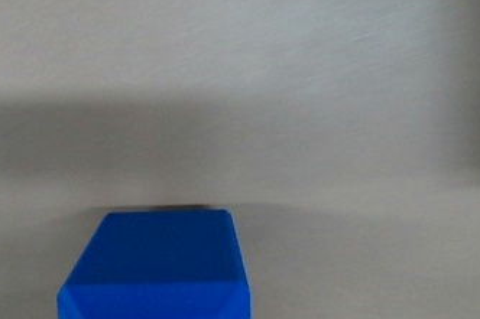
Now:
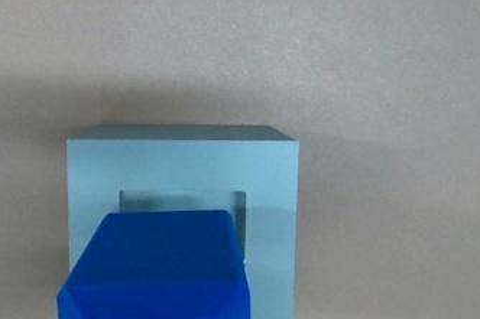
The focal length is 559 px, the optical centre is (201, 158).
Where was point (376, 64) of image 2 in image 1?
out of view
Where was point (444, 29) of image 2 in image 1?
out of view
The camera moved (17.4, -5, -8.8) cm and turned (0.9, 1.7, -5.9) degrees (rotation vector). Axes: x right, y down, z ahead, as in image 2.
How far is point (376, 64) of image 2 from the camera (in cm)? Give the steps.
Same point in image 1: out of view, so can't triangulate
Depth ≈ 29.6 cm
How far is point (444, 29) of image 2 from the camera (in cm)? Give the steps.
Same point in image 1: out of view, so can't triangulate
Depth ≈ 29.5 cm
